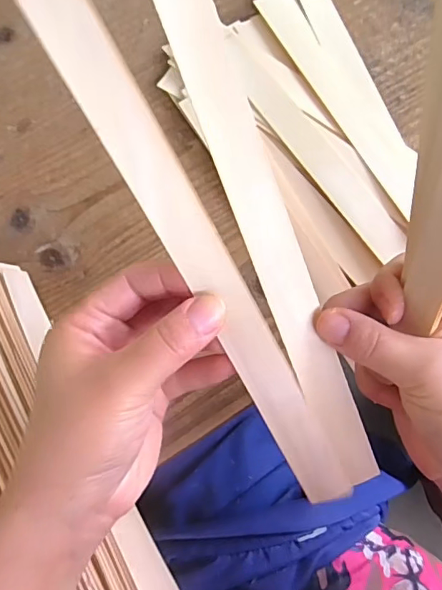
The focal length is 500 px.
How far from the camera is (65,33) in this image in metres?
0.198

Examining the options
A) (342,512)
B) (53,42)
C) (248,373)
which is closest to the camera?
(53,42)

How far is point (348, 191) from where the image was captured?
12.79 inches

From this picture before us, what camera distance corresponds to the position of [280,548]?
1.160 ft

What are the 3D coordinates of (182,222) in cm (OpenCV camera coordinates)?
(-1.5, -2.9, 21.2)

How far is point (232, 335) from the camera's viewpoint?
0.223 m

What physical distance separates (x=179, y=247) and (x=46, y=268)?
6.78 inches

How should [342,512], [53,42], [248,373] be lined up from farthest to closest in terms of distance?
[342,512] → [248,373] → [53,42]

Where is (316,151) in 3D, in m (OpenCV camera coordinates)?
(0.066, -0.095, 0.338)

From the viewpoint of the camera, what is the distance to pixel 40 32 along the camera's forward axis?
19.8 cm

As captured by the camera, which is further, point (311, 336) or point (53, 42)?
point (311, 336)

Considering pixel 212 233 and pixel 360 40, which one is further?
pixel 360 40

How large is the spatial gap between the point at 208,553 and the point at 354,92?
1.151ft

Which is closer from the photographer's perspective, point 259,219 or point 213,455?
point 259,219

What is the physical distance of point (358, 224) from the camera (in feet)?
1.039

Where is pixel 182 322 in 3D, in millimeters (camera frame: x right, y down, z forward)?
(-15, 12, 213)

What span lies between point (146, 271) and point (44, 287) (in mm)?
146

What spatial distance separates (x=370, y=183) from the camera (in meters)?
0.321

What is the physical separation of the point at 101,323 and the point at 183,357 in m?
0.045

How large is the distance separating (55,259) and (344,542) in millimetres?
299

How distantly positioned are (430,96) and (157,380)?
0.542 feet

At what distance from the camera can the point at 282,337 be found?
23.1 centimetres

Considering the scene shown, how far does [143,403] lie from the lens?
208mm
